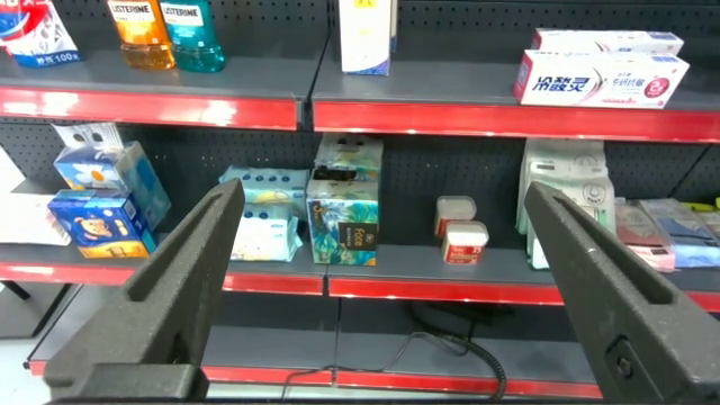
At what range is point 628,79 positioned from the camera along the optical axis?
0.462 meters

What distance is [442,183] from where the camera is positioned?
938 mm

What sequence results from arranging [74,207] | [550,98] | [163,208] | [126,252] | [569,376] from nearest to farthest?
[550,98] → [74,207] → [126,252] → [163,208] → [569,376]

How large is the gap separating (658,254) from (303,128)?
0.806 m

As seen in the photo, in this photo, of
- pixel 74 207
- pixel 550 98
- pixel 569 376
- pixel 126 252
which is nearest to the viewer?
pixel 550 98

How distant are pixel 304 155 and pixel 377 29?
1.455 feet

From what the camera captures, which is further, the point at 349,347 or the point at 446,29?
the point at 349,347

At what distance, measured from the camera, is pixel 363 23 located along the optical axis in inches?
19.86

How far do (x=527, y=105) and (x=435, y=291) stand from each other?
16.56 inches

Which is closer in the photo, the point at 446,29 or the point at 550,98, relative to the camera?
the point at 550,98

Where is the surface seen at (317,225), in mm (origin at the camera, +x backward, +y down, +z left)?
(-697, 34, 82)

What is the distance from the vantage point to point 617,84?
0.467 m

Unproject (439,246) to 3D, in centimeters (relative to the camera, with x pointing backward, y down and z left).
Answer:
(-83.1, 8.8, -17.7)

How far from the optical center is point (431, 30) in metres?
0.694

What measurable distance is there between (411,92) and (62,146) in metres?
0.854

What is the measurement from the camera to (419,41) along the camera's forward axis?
2.169 ft

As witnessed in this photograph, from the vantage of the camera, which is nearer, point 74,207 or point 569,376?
point 74,207

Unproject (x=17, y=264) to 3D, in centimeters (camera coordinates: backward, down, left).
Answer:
(-75.6, 11.8, 71.5)

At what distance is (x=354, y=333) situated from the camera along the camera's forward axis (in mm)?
1041

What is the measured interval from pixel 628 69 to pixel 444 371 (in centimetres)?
82.2

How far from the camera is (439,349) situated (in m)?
1.025

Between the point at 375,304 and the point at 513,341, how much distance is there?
409 mm

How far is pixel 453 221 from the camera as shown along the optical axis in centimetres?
79.2
